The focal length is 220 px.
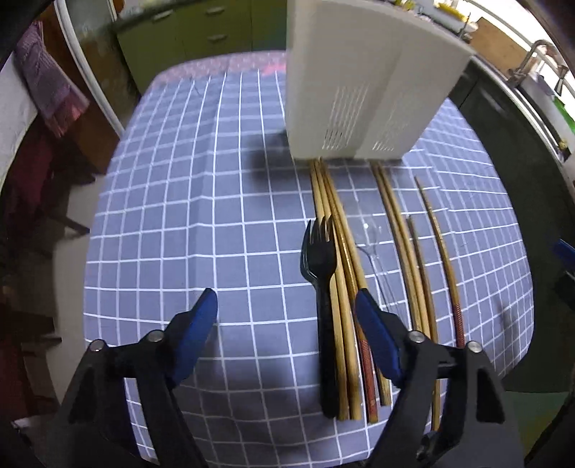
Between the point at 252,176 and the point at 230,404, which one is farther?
the point at 252,176

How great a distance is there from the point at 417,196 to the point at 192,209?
0.755 feet

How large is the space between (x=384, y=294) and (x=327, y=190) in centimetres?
10.7

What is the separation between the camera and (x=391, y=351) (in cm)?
6.9

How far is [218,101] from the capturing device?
24.9cm

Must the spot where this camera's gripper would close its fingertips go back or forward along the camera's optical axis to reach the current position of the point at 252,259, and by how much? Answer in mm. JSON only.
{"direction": "forward", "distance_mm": 47}

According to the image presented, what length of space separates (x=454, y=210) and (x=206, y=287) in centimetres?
27.6

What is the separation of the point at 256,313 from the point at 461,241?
0.229 m

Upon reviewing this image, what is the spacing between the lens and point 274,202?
0.196 metres

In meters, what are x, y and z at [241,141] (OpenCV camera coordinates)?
(-0.048, -0.102, 0.221)

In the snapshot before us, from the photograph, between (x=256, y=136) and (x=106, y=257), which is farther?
(x=256, y=136)

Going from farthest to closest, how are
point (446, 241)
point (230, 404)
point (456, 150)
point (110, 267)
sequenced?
point (456, 150), point (446, 241), point (110, 267), point (230, 404)

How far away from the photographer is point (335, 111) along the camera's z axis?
153 millimetres

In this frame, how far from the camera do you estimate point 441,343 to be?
15.4cm

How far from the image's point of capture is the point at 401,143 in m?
0.193

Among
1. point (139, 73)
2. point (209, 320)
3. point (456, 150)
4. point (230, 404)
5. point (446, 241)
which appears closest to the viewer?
point (209, 320)

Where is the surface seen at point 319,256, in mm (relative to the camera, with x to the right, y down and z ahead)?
(27, 17, 175)

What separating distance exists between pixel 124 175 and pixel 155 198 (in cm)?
6.8

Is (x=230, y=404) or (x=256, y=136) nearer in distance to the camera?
(x=230, y=404)

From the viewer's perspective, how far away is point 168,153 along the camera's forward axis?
21.5 centimetres

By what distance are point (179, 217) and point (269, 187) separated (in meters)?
0.089

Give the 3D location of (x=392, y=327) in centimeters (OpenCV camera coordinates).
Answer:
(4.5, 3.8, 7.9)

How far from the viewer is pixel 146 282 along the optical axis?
16.5 centimetres

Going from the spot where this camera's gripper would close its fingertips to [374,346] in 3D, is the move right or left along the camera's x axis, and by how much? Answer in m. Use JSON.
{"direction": "right", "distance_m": 0.041}

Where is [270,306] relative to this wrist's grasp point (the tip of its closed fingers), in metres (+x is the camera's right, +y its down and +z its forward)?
(-0.011, 0.020, 0.034)

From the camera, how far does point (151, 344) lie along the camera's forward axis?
6.4 centimetres

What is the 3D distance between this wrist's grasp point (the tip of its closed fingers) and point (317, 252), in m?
0.057
